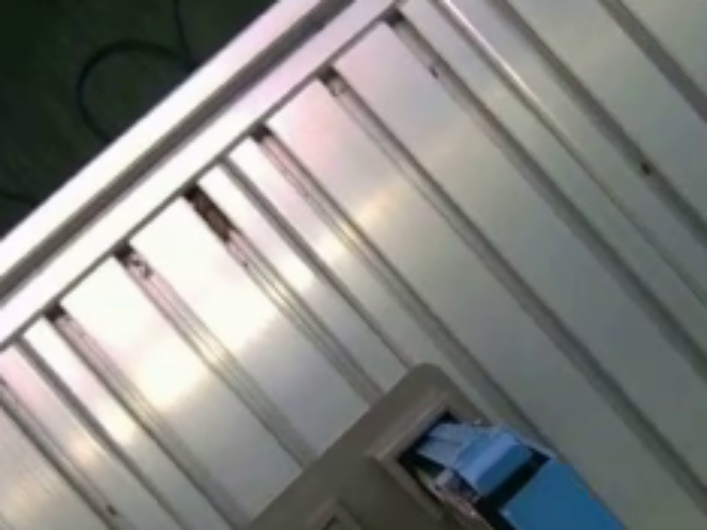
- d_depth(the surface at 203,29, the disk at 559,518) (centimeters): 106.1
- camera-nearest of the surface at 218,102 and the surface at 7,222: surface at 218,102
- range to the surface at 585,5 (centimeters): 40.7
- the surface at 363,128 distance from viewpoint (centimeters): 39.6
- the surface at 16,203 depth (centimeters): 122.2
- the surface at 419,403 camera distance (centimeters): 36.2
